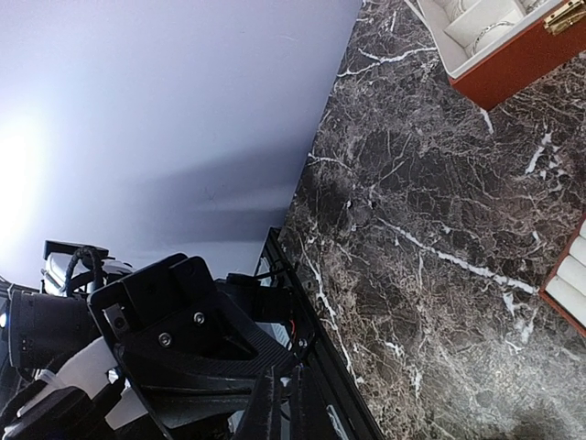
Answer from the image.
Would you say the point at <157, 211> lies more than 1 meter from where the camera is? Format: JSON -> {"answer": false}
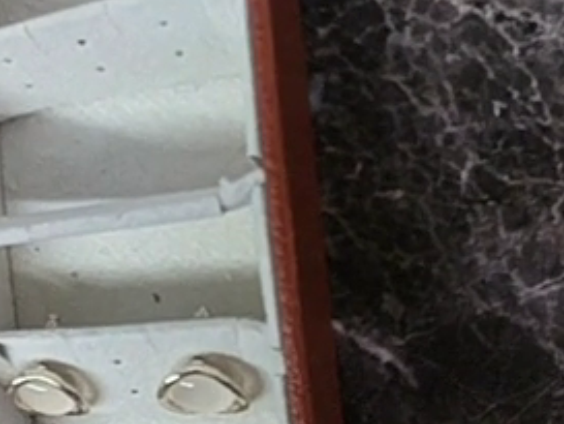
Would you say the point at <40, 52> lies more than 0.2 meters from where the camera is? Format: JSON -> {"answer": false}
